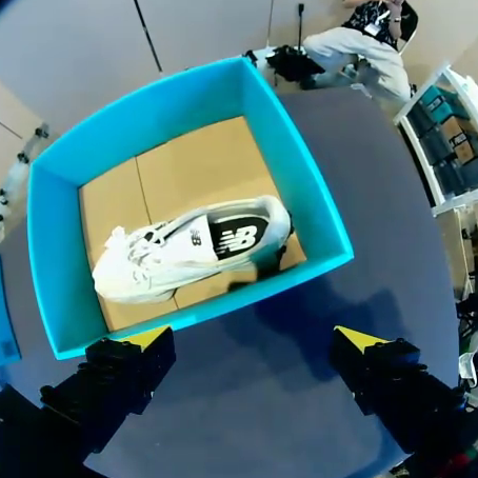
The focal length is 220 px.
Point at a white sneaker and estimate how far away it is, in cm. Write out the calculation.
Location: (156, 259)
Edges: (183, 215), (199, 279)
Size in the image = sqrt((199 - 183)^2 + (279 - 215)^2) = 66 px
Real size: about 7.3 cm
Distance from the camera = focal length * real size / size in the image = 220 * 7.3 / 66 = 24.3 cm
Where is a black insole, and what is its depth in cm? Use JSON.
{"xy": [237, 235], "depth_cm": 28.5}
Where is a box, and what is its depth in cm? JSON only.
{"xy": [202, 96], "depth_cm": 27.3}
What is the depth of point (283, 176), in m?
0.290
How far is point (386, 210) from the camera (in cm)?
35.2
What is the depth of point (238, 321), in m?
0.322
